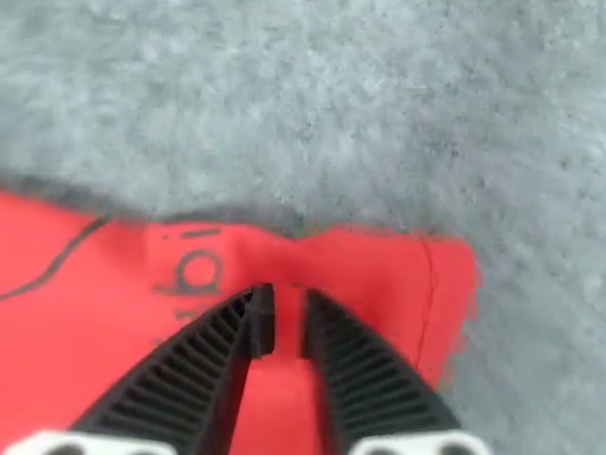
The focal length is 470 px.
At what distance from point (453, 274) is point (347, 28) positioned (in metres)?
0.082

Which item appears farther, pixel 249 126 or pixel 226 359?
pixel 249 126

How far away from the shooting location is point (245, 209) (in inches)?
5.57

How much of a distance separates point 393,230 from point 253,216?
44 mm

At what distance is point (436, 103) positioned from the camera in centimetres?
14.8

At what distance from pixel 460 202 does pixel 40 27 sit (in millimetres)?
136

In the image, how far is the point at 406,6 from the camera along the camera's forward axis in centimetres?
14.6

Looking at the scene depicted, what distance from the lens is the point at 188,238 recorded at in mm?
131

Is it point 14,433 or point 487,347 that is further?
point 487,347

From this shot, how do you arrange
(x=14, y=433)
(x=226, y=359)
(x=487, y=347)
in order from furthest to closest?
(x=487, y=347) > (x=14, y=433) > (x=226, y=359)

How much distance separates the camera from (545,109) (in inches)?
6.05

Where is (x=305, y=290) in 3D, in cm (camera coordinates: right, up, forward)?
(0.1, -1.8, 13.3)

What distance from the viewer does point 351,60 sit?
144mm

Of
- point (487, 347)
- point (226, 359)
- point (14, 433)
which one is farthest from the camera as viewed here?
point (487, 347)

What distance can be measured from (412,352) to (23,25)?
146 millimetres

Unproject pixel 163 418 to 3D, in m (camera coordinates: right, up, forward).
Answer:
(-0.024, -0.033, 0.082)

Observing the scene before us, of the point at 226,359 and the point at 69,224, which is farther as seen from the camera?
the point at 69,224

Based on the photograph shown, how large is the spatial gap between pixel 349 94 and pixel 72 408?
12.1 cm

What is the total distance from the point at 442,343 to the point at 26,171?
0.131 metres

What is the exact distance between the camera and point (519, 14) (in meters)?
0.151

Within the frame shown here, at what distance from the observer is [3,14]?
13.1cm

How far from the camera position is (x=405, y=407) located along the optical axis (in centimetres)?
8.6

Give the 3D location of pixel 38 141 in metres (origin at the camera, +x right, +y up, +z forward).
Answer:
(-0.075, 0.025, 0.133)
